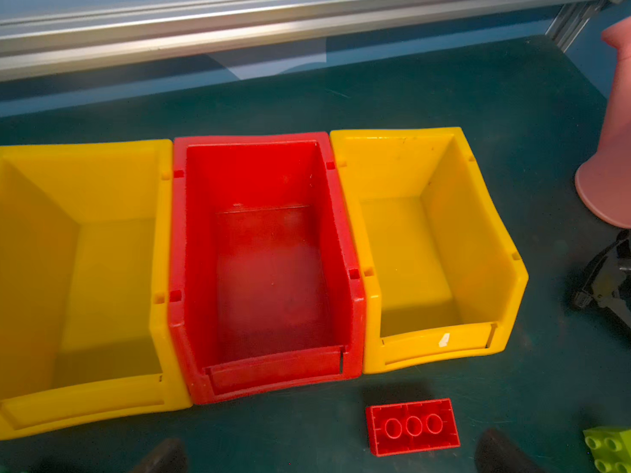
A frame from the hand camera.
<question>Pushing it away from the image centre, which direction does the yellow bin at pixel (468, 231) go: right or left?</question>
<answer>Right.</answer>
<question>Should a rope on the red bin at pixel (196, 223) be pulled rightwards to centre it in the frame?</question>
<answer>Yes.</answer>
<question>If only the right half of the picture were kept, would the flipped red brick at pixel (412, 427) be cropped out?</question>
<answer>No.</answer>
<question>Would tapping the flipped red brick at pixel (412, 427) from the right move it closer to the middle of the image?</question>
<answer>Yes.</answer>
